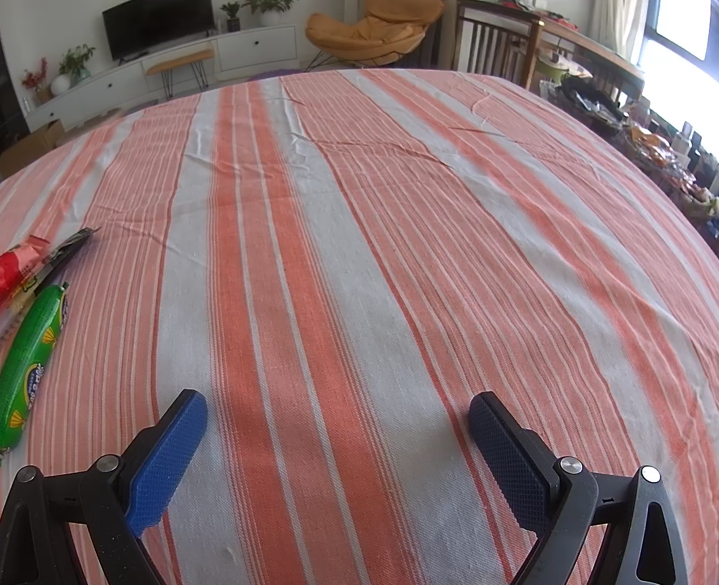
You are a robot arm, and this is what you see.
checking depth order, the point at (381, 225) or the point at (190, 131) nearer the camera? the point at (381, 225)
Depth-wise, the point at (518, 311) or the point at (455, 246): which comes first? the point at (518, 311)
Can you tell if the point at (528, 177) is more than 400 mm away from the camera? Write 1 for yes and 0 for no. 0
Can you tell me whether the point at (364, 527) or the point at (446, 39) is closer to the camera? the point at (364, 527)
